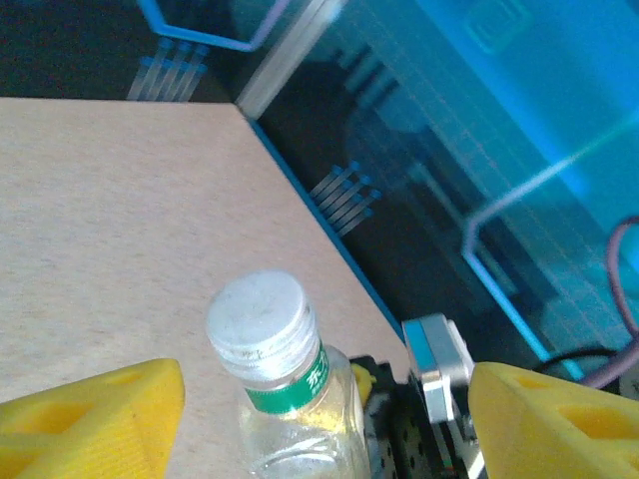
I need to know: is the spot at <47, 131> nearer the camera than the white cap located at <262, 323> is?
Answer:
no
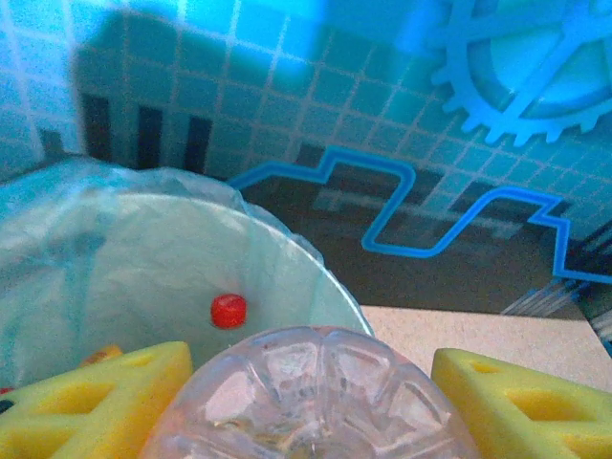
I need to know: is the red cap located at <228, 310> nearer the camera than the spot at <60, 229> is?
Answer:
no
